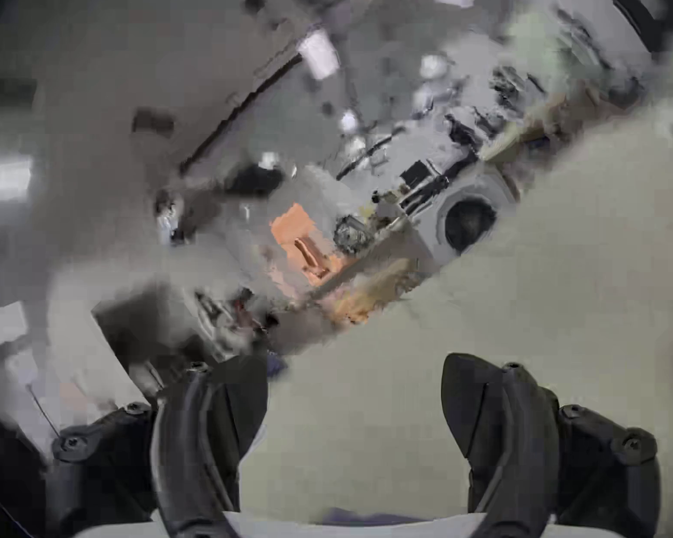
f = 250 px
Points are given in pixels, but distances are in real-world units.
The distance from the spot at pixel column 500, row 190 to the spot at pixel column 470, row 162 is 0.25 m.
Between the spot at pixel column 462, row 211 and the spot at pixel column 307, row 386, the more distant from the lens is the spot at pixel column 462, row 211.
The spot at pixel column 500, row 190 is at a depth of 1.20 m.
Of the spot at pixel column 381, row 405 and the spot at pixel column 433, row 222, the one sitting further away is the spot at pixel column 433, row 222.
The real-world distance between the spot at pixel column 307, row 386 and the spot at pixel column 307, row 408 is approximately 0.12 m.
